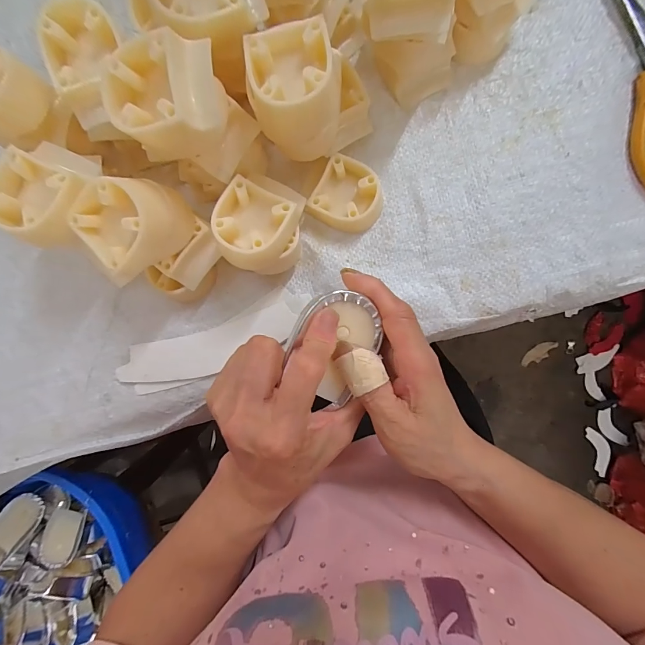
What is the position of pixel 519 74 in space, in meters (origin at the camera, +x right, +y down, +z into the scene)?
(0.153, -0.192, 0.261)

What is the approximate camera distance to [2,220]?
20.5cm

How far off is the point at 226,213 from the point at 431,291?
16.0cm

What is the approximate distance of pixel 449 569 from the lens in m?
0.20

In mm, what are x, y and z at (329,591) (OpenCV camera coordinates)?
(4, 151, 190)

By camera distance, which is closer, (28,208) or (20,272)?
(28,208)

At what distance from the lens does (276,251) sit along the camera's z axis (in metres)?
0.22

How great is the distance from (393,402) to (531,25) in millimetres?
310

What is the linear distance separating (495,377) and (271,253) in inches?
36.32

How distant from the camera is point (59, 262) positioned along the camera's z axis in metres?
0.28

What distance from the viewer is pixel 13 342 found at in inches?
11.12

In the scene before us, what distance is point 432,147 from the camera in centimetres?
26.4

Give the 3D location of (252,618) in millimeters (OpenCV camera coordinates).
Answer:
(-37, 158, 180)

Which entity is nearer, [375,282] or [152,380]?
[375,282]

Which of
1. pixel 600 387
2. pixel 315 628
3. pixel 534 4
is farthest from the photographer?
pixel 600 387

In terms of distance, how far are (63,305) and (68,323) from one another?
0.053ft

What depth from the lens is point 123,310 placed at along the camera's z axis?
278mm

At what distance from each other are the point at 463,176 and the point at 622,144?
11.9 cm

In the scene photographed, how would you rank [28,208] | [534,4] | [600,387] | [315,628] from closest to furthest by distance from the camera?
[315,628]
[28,208]
[534,4]
[600,387]

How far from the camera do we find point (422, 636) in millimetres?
162

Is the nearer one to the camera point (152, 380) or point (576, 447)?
point (152, 380)

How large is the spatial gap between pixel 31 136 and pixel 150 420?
21.7 centimetres

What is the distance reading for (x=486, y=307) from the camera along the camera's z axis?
0.861ft
